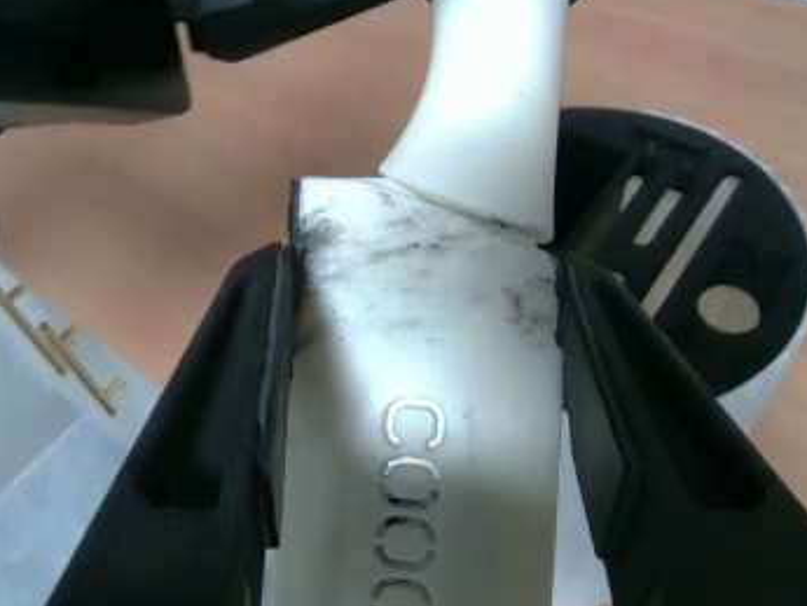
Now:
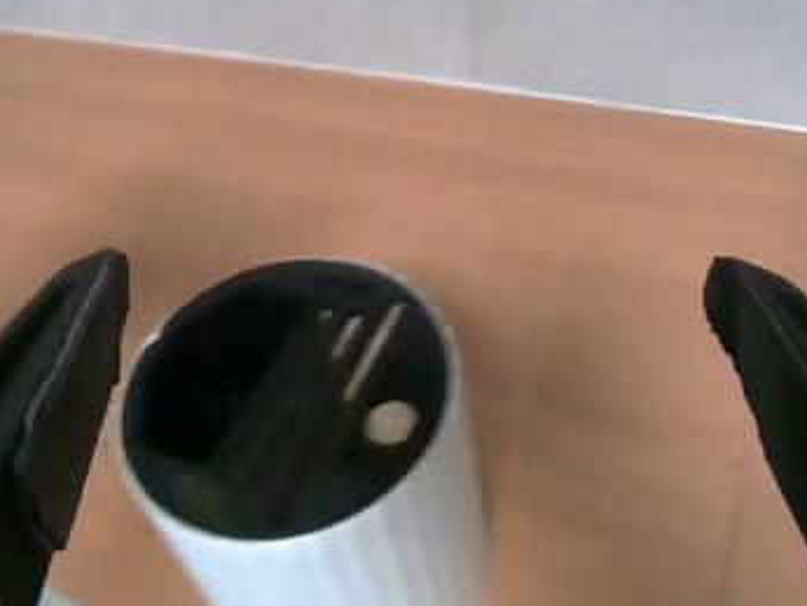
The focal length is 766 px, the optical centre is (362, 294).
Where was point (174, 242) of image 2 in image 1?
[368, 96]
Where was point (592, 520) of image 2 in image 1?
out of view
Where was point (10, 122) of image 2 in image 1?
out of view
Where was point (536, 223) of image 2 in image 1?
[785, 139]
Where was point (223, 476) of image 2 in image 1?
hidden
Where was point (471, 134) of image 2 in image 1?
[712, 30]
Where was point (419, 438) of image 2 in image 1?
[754, 335]
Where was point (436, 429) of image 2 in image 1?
[776, 328]
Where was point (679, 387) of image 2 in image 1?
out of view
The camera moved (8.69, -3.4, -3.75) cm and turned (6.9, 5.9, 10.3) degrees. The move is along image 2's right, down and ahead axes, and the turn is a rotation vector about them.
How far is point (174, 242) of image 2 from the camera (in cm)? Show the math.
In image 1: (368, 96)
Lens distortion: small
With the camera's turn undone = (368, 96) rotated by (-6.9, -5.9, -10.3) degrees = (263, 200)
Disparity in x = 263 - 174 = 89 px
Pixels from centre = 263 - 362 = -99 px
Depth = (focal length · move right - pixels from centre · move ahead) / disparity = (766 · 8.69 - (-99) · (-3.75)) / 89 = (6656.54 - 371.25) / 89 = 6285.29 / 89 = 70.6 cm
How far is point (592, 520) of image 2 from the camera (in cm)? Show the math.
In image 1: out of view, so can't triangulate
Estimated depth ≈ 44.0 cm
